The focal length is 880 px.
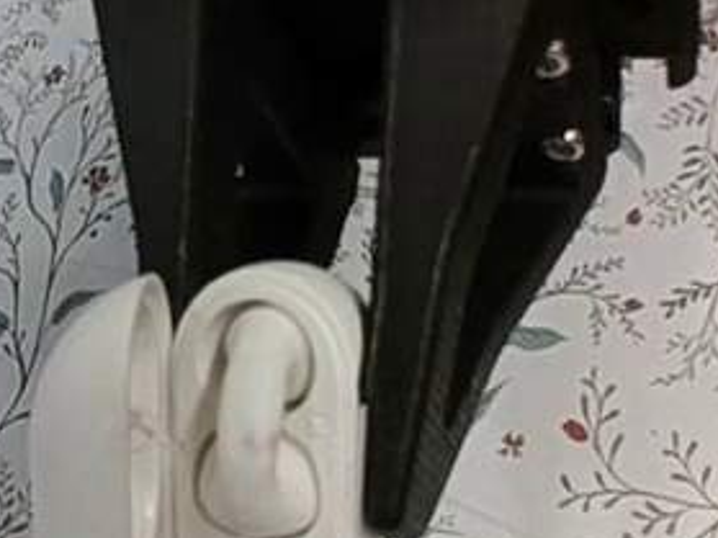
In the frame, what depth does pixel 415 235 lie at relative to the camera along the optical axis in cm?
9.9

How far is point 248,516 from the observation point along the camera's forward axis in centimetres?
9.5

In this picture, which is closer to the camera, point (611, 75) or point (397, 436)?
point (397, 436)

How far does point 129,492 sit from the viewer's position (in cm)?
8.7

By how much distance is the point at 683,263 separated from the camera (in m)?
0.363

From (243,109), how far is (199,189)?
1.6 cm

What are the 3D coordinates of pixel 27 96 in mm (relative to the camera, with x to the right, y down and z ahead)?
(-189, -100, 472)

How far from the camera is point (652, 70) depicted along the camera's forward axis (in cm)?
42.0

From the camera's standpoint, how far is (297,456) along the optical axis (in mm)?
96

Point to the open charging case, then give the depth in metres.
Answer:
(93, 531), 0.087 metres

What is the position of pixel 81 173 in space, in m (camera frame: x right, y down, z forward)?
(-0.142, -0.049, 0.434)

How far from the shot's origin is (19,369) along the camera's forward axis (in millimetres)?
377

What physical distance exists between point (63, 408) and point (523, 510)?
25.9cm

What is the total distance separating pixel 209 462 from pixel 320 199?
6.5cm

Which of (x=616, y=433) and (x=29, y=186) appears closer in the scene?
(x=616, y=433)

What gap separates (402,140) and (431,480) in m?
0.041

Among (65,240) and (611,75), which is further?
(65,240)

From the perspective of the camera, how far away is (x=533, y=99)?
118 mm
